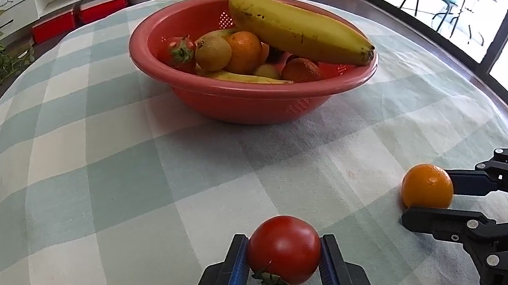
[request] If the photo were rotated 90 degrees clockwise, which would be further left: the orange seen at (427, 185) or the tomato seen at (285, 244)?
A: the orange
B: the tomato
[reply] B
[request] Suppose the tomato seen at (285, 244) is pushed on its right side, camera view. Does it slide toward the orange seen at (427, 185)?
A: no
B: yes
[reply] A
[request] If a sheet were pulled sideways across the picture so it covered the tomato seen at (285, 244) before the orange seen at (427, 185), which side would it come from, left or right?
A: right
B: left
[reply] B
